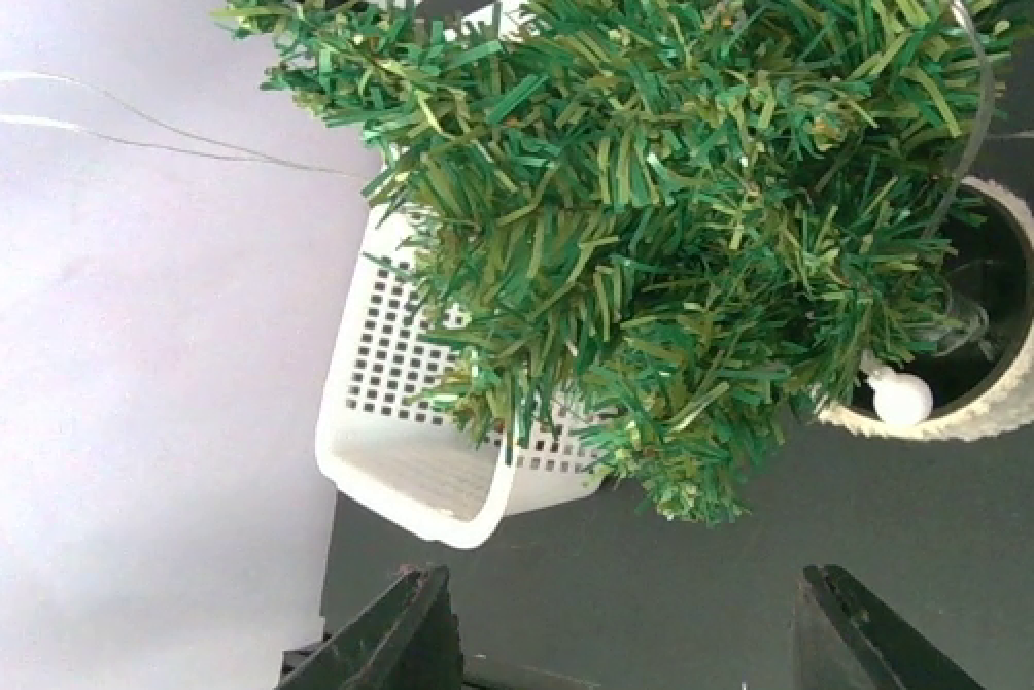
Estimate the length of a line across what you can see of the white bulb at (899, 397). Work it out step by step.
Actual size ≈ 1.5 cm
Edges: (874, 397), (932, 397)
Size in the image = 932 − 874 = 58 px
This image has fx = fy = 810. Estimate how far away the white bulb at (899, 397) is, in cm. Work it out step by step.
Depth = focal length × actual size ÷ size in the image = 810 × 1.5 ÷ 58 = 20.9 cm
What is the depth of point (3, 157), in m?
0.719
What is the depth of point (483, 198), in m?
0.188
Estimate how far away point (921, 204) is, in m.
0.188
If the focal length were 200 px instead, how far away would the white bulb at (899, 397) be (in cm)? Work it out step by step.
Depth = focal length × actual size ÷ size in the image = 200 × 1.5 ÷ 58 = 5.2 cm
